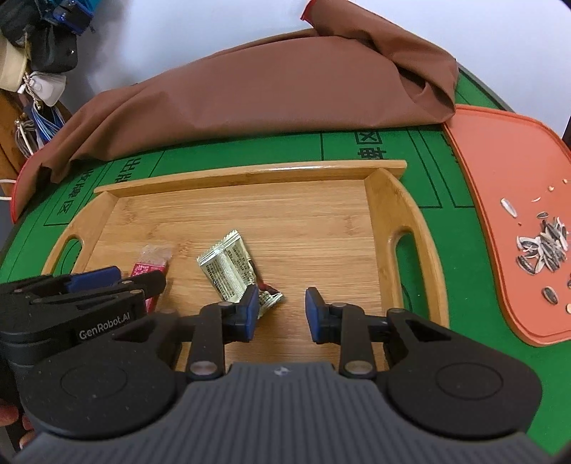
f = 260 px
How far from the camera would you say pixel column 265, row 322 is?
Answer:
18.0cm
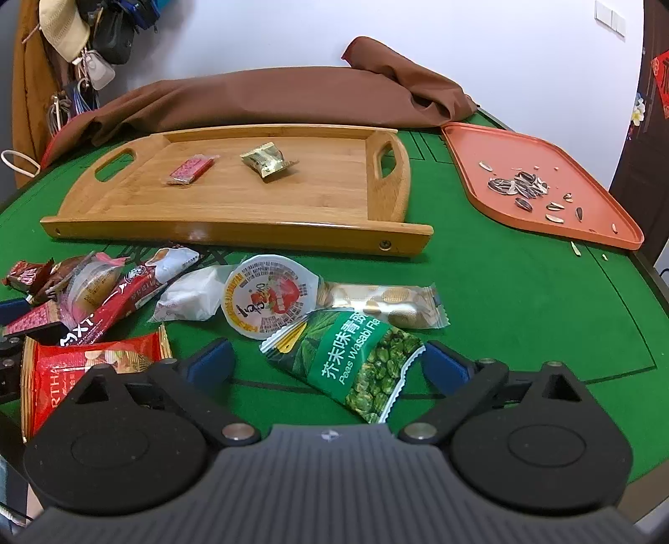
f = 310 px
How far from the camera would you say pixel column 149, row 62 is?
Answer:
86.0cm
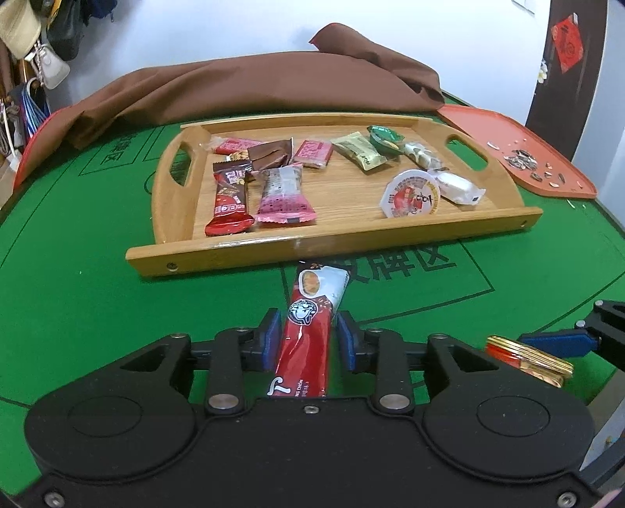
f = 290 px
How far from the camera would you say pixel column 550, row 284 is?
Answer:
20.2cm
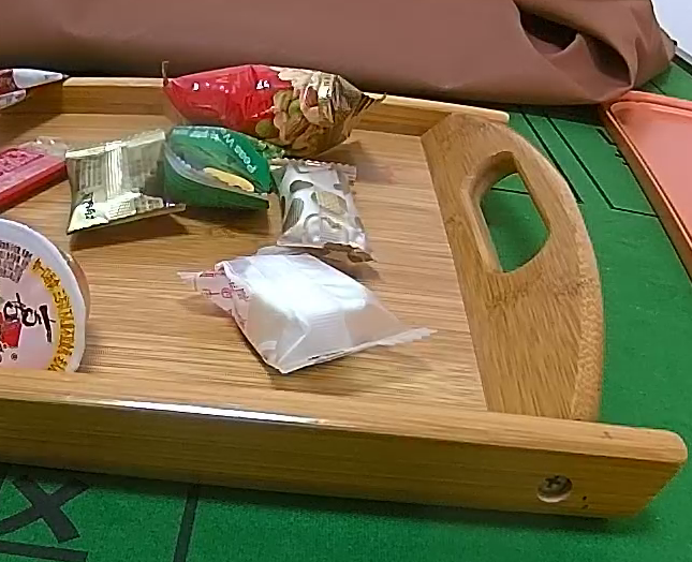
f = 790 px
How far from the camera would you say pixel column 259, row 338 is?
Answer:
21.6cm
